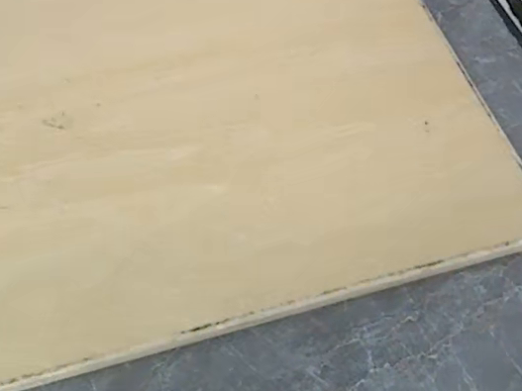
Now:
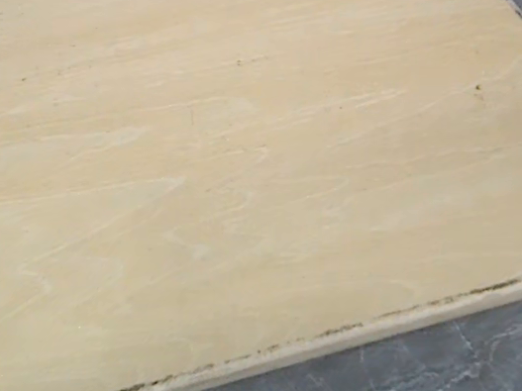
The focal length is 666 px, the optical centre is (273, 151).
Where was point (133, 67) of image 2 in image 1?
[179, 97]
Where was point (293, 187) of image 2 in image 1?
[300, 193]
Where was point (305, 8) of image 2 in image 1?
[304, 51]
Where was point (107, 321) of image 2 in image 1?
[181, 284]
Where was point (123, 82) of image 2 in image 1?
[173, 109]
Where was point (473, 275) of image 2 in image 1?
[417, 256]
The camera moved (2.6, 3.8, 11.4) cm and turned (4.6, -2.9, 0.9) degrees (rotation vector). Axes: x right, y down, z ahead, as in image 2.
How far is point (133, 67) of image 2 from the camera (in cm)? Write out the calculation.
In image 1: (179, 97)
Lens distortion: small, but non-square pixels can throw off triangulation
Depth ≈ 30.1 cm
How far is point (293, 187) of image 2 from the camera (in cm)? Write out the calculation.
In image 1: (300, 193)
Lens distortion: small
Without the rotation = (300, 193) rotated by (-4.6, 2.9, -0.9) degrees = (335, 247)
Shift in y = 247 - 187 = 60 px
Pixels from centre = 247 - 151 = 96 px
Depth = (focal length × move down - pixels from centre × move ahead) / shift = (666 × 3.8 - 96 × 11.4) / 60 = (2530.8 - 1094.4) / 60 = 1436.4 / 60 = 23.9 cm
